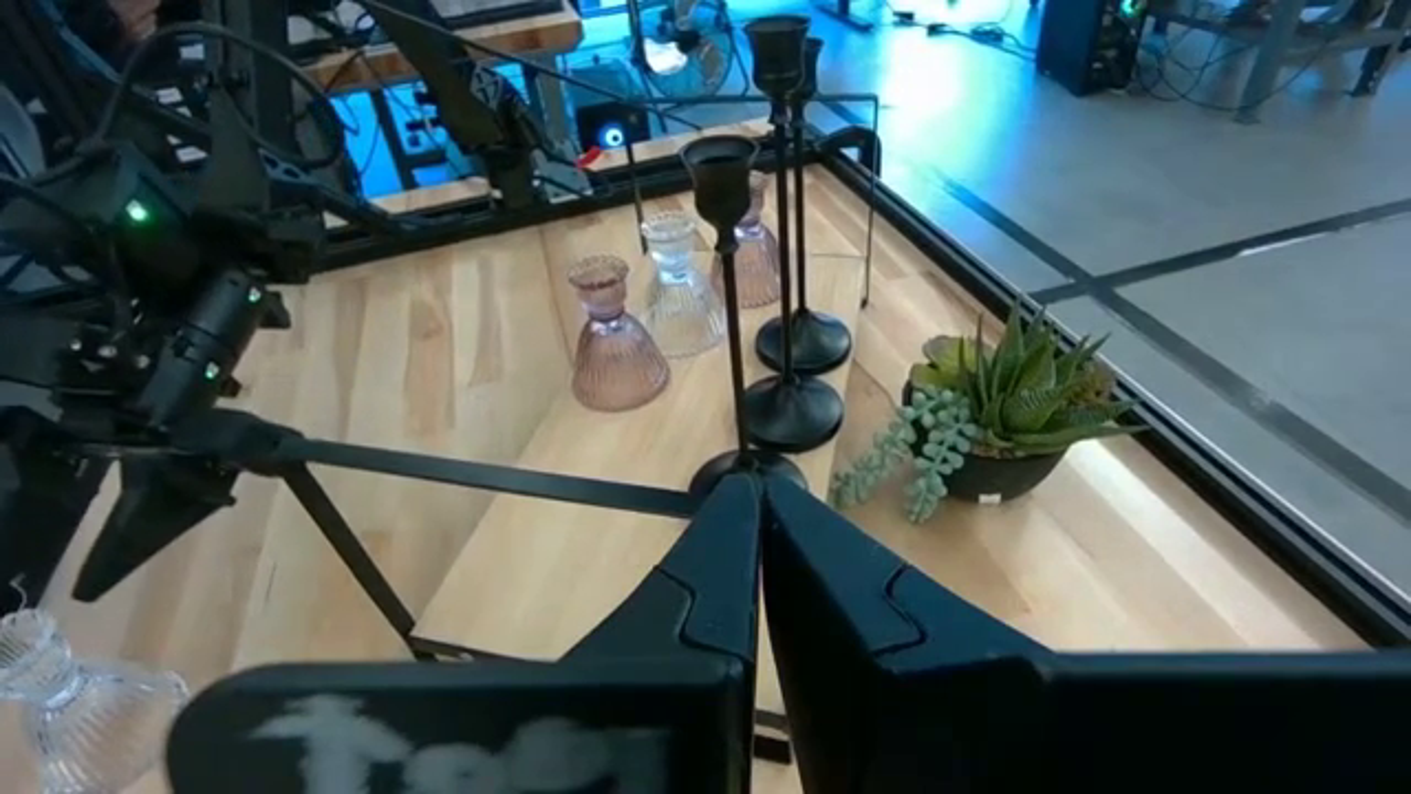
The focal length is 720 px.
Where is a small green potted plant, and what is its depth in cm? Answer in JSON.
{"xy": [1006, 400], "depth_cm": 39.4}
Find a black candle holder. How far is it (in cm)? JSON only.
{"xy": [717, 157], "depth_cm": 36.8}
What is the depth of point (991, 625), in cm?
6.4
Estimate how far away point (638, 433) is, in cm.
47.0
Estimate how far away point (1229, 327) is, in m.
1.863
